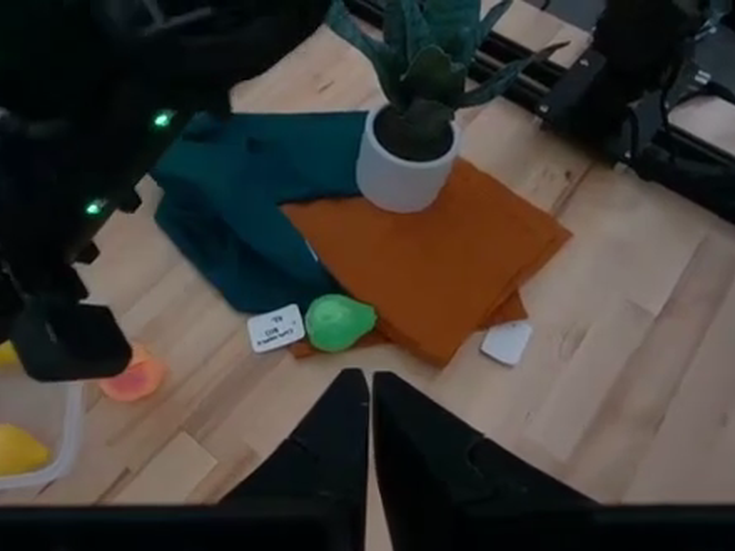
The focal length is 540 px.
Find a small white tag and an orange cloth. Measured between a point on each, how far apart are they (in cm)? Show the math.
Small white tag: at (505, 343), depth ≈ 50.8 cm
Orange cloth: at (438, 264), depth ≈ 53.8 cm
Gap in the image plane ≈ 9.5 cm
Depth gap = 53.8 - 50.8 = 3.0 cm
Straight-line distance = √(gap in the image plane² + depth gap²) = √(9.5² + 3.0²) = 10.0 cm
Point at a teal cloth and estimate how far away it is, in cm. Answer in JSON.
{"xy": [248, 164], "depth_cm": 55.0}
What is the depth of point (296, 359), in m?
0.494
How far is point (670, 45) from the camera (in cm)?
51.2
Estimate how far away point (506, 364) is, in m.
0.501
